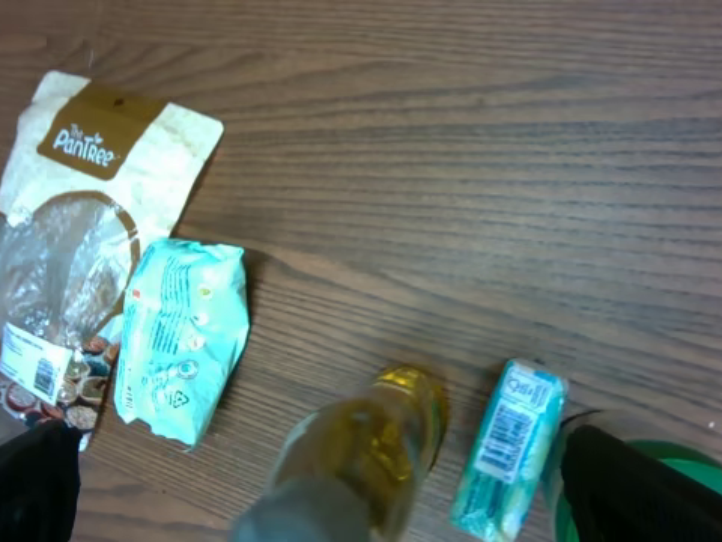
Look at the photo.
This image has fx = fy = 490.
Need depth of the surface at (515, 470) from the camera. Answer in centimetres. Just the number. 20.3
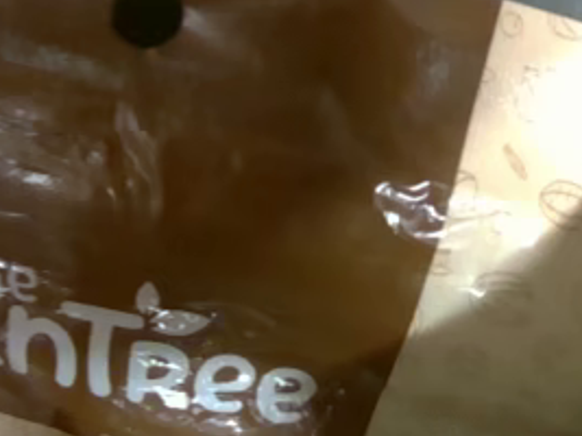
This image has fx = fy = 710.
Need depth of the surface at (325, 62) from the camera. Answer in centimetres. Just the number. 8.5
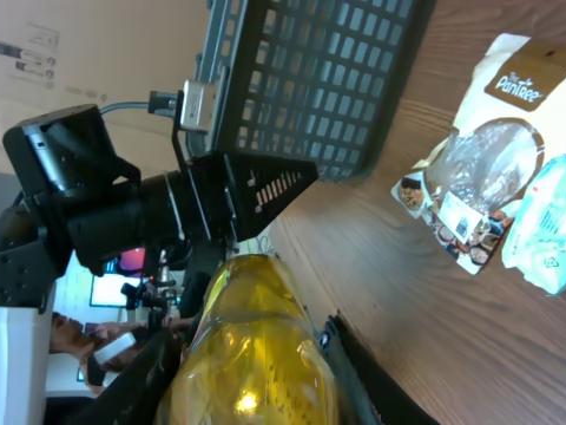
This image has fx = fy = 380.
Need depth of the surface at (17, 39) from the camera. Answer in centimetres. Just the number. 69.3
